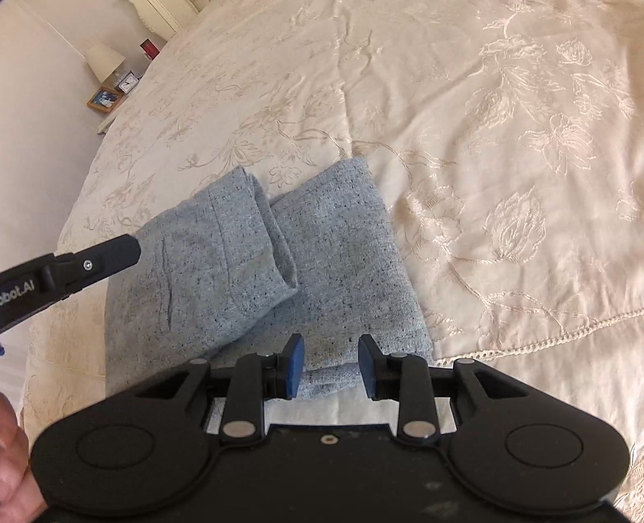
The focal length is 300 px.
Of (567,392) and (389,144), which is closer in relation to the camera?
(567,392)

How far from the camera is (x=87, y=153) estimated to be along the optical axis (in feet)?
4.095

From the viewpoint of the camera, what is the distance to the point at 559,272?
0.544 feet

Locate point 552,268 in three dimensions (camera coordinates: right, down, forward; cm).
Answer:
(16.2, 0.4, 17.0)

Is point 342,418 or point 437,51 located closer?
point 342,418

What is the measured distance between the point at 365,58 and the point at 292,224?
10.56 inches

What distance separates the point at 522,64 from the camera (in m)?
0.234

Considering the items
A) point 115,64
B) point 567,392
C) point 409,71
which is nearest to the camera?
point 567,392

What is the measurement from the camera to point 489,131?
0.226 m

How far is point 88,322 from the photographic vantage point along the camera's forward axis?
1.236 ft

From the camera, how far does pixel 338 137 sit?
0.967 feet

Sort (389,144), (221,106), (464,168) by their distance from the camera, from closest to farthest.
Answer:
(464,168)
(389,144)
(221,106)

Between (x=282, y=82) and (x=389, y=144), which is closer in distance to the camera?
(x=389, y=144)

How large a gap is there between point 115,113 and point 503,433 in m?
1.864

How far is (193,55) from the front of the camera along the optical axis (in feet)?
2.517

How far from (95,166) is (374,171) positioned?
87.6 cm

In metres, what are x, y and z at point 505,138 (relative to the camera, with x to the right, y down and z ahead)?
(0.162, -0.110, 0.219)

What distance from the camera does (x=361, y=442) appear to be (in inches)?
2.08

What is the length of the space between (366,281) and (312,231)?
65mm

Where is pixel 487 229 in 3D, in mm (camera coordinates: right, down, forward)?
(122, -24, 202)

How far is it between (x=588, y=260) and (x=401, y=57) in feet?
1.033

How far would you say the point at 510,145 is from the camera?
0.705 feet

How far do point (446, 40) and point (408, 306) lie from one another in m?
0.352
